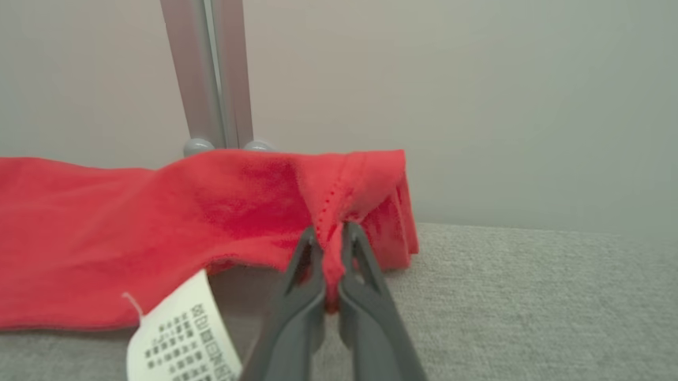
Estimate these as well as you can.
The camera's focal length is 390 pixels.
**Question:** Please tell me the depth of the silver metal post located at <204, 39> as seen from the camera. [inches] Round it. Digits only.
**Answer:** 15

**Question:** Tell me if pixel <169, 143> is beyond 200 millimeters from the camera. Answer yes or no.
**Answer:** Yes

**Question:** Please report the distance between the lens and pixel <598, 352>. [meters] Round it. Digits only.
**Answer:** 0.14

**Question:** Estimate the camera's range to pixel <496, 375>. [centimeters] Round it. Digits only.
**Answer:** 13

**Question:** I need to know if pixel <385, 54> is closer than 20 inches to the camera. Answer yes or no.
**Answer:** Yes

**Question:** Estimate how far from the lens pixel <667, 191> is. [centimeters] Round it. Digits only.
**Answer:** 47

